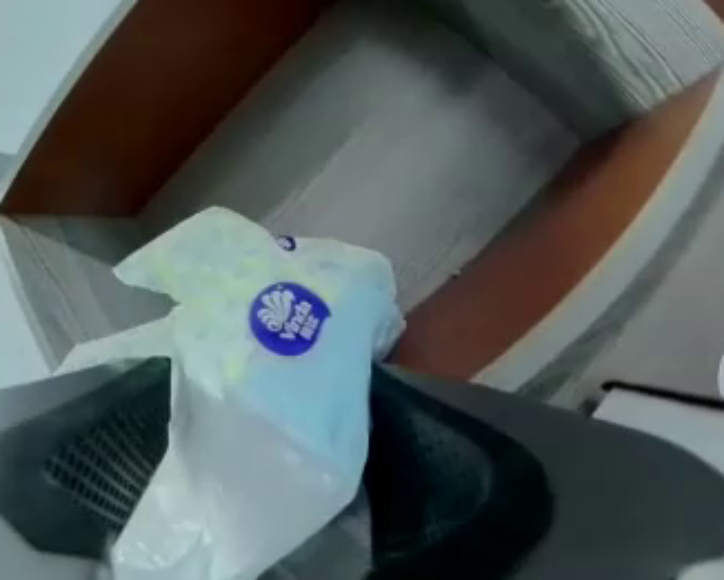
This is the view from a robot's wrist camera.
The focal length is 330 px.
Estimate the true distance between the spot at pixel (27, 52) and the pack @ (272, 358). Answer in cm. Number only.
57.5
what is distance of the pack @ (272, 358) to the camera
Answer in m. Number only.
0.081
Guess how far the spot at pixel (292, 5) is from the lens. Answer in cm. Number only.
16.9
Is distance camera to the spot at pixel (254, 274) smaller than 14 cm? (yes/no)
yes
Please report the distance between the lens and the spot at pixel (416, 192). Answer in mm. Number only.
223
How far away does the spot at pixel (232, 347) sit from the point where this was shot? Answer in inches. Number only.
3.2
